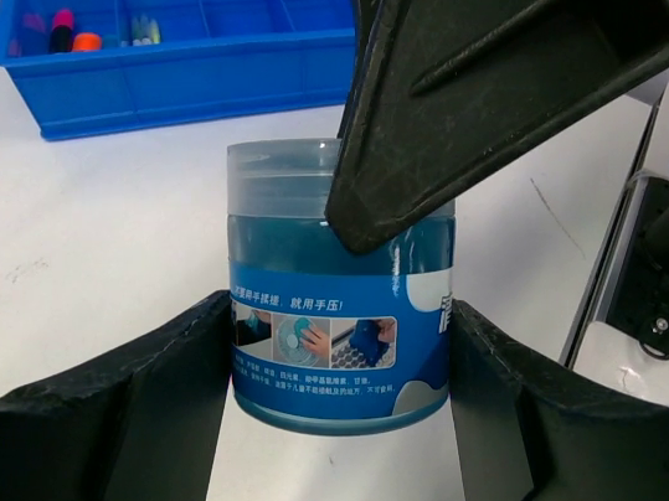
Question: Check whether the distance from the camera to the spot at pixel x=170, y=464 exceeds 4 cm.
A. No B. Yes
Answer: B

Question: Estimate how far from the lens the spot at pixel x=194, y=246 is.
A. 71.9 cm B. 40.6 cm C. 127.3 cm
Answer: B

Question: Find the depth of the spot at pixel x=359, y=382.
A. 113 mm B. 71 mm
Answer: A

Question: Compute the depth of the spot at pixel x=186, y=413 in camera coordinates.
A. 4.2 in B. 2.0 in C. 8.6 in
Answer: A

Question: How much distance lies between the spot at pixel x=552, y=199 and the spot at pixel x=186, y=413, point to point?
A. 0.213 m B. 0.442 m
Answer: B

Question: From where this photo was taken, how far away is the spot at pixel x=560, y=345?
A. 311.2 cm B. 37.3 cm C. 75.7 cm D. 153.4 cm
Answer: B

